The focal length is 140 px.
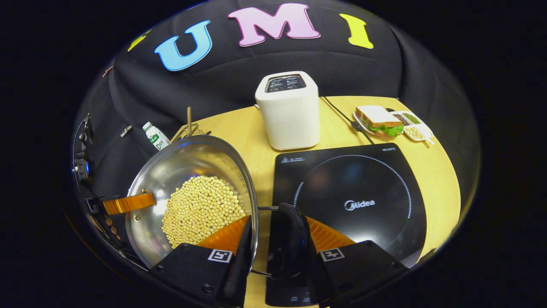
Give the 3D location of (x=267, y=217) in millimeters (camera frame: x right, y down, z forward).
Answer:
(-12, 116, 216)

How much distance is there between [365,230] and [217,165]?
0.278m

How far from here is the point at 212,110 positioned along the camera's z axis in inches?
27.37

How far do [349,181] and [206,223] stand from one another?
0.264 metres

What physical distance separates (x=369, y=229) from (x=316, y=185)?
12.9 cm

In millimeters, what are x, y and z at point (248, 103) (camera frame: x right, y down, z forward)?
(-139, -335, 696)

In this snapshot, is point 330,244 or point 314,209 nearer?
point 330,244

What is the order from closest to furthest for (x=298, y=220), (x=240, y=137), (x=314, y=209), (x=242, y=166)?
(x=298, y=220) < (x=242, y=166) < (x=314, y=209) < (x=240, y=137)

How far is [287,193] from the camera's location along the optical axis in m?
0.230

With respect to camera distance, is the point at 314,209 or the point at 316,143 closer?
the point at 314,209

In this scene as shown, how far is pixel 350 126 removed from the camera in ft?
1.203

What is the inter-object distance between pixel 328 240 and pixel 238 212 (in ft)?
0.507

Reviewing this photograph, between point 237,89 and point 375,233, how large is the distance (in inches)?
31.43

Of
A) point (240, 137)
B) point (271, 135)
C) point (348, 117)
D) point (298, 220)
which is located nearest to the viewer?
point (298, 220)

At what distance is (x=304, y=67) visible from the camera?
51.5cm

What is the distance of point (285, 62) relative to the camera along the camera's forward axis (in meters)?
0.501

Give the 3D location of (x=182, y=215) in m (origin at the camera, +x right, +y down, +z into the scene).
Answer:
(-0.181, 0.130, 0.205)

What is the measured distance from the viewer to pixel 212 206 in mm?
217

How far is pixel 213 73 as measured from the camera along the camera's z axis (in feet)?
1.708

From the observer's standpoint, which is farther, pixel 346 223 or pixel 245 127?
pixel 245 127

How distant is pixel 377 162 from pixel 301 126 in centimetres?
18.9

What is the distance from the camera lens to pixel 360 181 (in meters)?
0.206

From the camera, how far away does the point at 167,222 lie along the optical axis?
7.57 inches
